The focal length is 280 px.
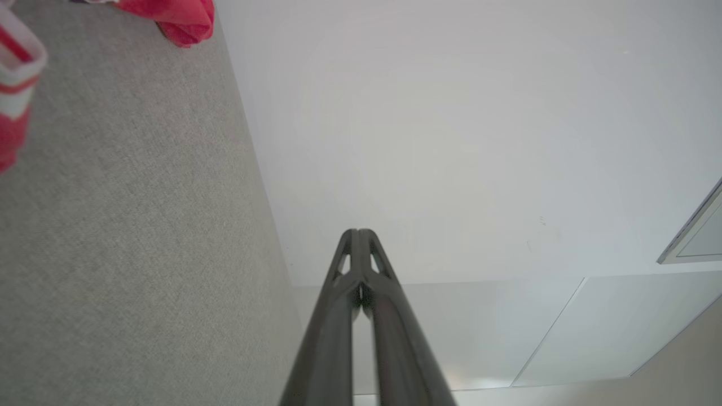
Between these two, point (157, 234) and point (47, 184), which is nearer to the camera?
point (47, 184)

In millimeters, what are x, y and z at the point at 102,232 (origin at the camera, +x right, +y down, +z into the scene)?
(-146, 22, 155)

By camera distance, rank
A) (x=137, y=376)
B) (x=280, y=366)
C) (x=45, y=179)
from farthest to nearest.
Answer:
(x=280, y=366), (x=137, y=376), (x=45, y=179)

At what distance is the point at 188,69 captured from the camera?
0.797 ft

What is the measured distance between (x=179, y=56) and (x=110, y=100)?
91 millimetres

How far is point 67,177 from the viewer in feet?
0.449

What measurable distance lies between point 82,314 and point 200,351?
0.395ft

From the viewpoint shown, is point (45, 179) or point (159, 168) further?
point (159, 168)

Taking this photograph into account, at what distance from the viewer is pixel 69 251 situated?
136mm

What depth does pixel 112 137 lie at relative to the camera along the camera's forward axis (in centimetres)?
16.4

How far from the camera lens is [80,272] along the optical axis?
141 millimetres

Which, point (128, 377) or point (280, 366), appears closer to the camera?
point (128, 377)

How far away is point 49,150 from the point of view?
128 millimetres

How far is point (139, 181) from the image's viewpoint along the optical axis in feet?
0.598

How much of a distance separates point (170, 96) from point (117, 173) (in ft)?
0.273

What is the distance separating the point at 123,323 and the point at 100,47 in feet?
0.544

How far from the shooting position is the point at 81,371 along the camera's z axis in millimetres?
139

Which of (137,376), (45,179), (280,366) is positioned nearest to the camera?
(45,179)

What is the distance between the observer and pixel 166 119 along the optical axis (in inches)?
8.27

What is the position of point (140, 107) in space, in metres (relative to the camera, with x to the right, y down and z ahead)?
(-0.149, -0.060, 0.186)

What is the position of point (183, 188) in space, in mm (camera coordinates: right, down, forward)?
(-143, -6, 226)

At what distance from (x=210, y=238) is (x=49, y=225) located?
0.137 metres

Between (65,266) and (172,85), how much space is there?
0.151 meters
